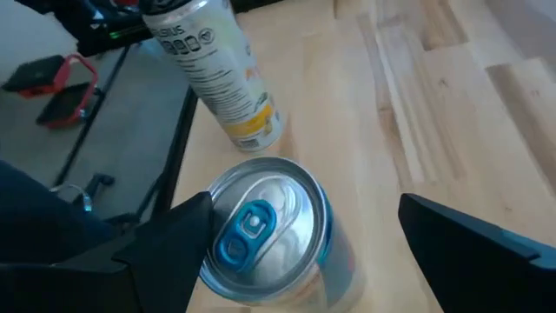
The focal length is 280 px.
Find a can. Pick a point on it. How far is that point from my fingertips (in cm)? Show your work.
Where the fingertips would meet: at (310, 205), depth ~ 10.9 cm
Can: at (194, 26), depth ~ 18.0 cm
Forward = object depth - fingertip depth = 18.0 - 10.9 = 7.1 cm
Right of the fingertips ~ -6.8 cm
Down from the fingertips ~ -10.2 cm
Distance = sqrt(forward**2 + right**2 + down**2) = sqrt(7.1**2 + (-6.8)**2 + (-10.2)**2) = 14.2 cm
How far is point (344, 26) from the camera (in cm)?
33.7
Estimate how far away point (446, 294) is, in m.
0.081
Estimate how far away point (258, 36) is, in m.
0.375
